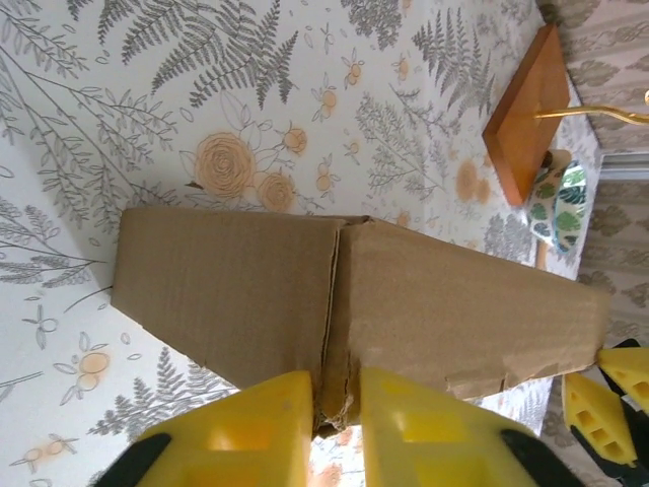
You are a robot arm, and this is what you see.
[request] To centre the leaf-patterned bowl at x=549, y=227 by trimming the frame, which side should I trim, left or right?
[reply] Left.
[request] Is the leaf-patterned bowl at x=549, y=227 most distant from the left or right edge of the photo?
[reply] Left.
